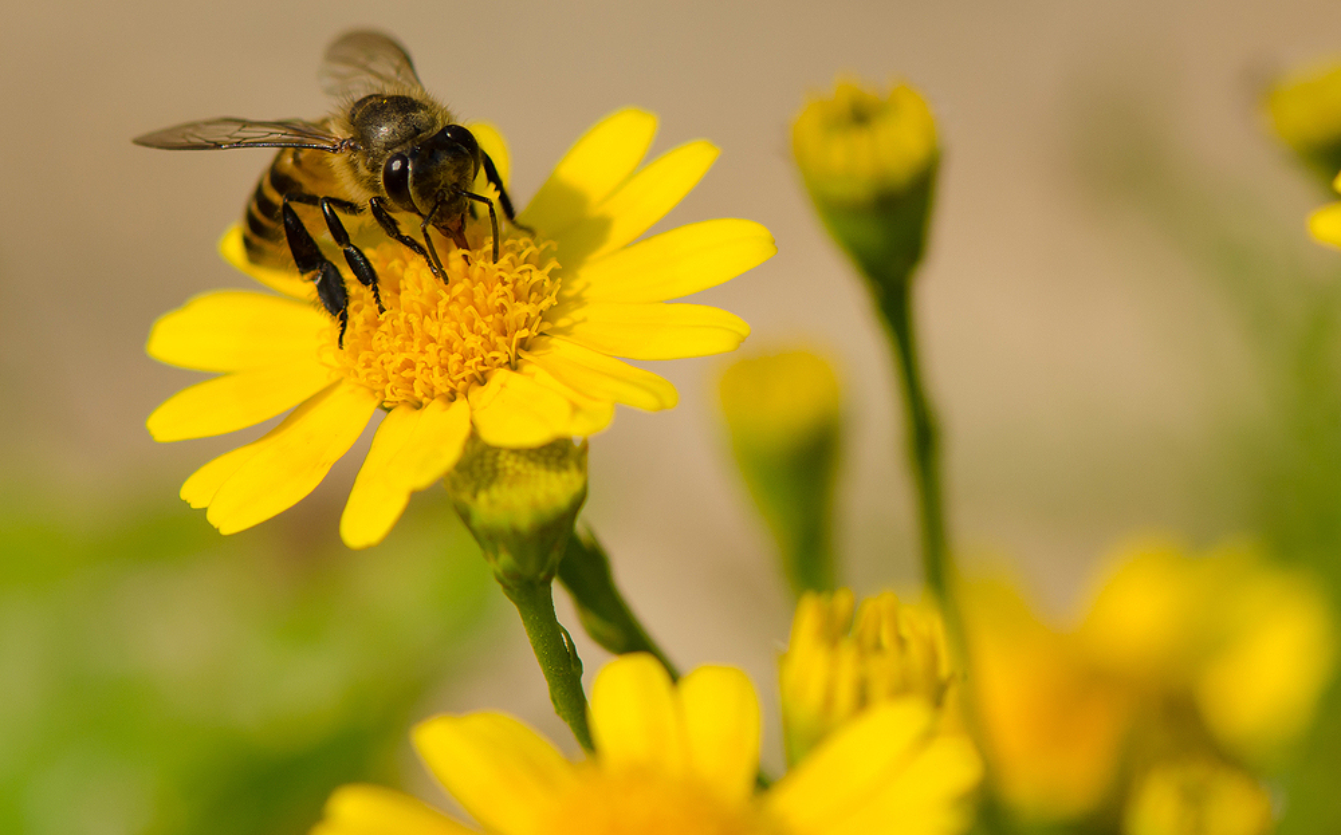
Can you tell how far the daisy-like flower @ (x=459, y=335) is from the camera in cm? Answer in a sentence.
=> The daisy-like flower @ (x=459, y=335) has a depth from the camera of 6.1 centimetres.
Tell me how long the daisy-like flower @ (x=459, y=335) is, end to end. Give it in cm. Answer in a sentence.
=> Taking its longest dimension, the daisy-like flower @ (x=459, y=335) measures about 2.1 centimetres.
